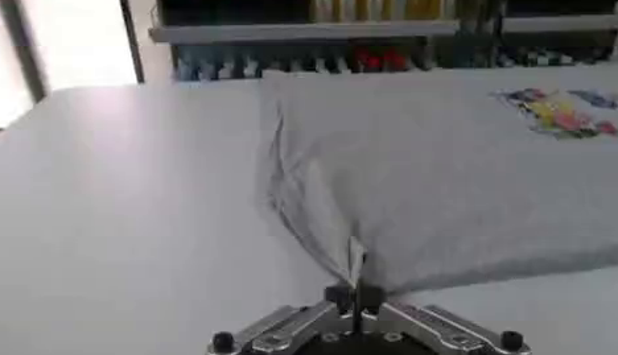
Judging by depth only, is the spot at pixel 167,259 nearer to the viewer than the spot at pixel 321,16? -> yes
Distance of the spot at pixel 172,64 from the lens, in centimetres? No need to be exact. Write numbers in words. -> one hundred thirty-one centimetres
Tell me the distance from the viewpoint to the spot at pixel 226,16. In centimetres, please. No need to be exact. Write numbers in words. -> one hundred twenty-eight centimetres
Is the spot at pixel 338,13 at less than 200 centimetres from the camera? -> yes
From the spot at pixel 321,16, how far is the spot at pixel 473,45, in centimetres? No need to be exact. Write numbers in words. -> forty-five centimetres
